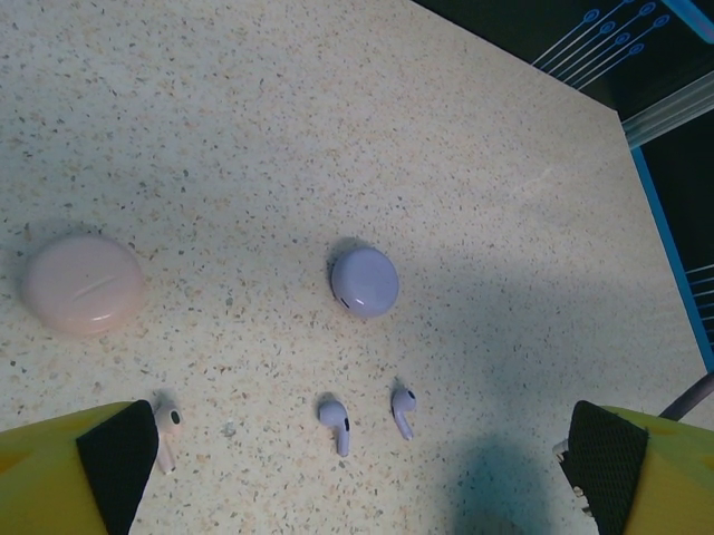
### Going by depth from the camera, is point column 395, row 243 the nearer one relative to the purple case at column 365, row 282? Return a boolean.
false

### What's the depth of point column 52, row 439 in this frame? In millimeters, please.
Estimated at 74 millimeters.

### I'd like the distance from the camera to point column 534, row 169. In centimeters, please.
49.8 centimeters or so.

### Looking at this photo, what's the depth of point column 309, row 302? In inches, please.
The camera is 11.2 inches from point column 309, row 302.

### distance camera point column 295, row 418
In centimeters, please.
I'd say 25.3 centimeters.

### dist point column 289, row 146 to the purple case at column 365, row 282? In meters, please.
Around 0.115 meters.

